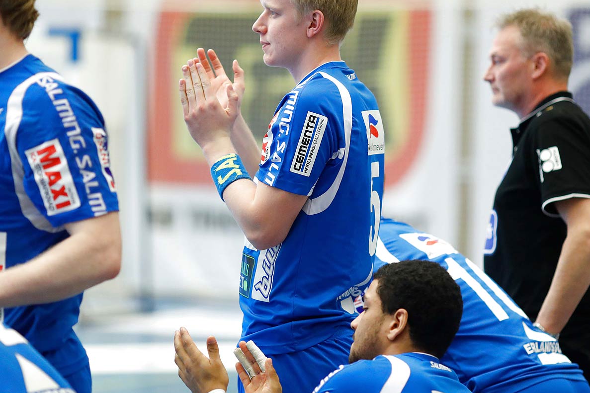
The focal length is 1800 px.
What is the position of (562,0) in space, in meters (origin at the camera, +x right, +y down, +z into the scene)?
(3.28, -2.39, 21.95)

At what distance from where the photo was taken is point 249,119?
23619 millimetres

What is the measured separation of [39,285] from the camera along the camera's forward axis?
448cm

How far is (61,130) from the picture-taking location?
4.68 metres

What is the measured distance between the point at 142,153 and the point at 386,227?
1614 cm

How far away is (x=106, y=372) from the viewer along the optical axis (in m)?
16.0

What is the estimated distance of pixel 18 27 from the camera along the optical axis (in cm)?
497

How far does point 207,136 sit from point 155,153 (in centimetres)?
1833

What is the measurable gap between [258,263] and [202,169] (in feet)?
58.0

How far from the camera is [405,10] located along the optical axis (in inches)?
918

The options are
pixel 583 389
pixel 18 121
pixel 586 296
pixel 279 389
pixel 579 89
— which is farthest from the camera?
pixel 579 89

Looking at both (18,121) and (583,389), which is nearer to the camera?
(18,121)

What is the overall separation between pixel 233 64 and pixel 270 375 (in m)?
1.13

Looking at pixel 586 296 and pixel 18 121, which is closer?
pixel 18 121

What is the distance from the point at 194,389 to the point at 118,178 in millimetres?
17124

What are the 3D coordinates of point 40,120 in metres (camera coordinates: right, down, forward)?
(-0.66, -0.20, 4.67)

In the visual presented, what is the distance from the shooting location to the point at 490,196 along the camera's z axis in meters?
22.6

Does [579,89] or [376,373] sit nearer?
[376,373]

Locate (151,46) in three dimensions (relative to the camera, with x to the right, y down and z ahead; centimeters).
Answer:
(-195, -203, 2438)

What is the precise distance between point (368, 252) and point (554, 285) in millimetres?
1571

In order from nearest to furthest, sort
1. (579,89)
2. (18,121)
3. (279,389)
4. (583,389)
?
(18,121)
(279,389)
(583,389)
(579,89)

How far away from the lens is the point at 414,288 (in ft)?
18.4

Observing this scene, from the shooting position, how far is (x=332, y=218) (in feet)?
18.8
